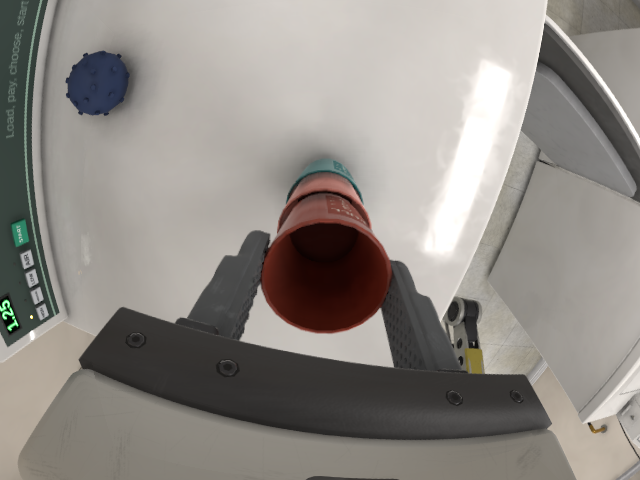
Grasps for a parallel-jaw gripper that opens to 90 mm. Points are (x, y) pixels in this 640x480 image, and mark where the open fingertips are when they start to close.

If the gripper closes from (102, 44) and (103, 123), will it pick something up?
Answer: Yes

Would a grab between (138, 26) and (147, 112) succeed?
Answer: No

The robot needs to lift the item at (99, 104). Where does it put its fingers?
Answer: [[98, 125], [107, 41]]

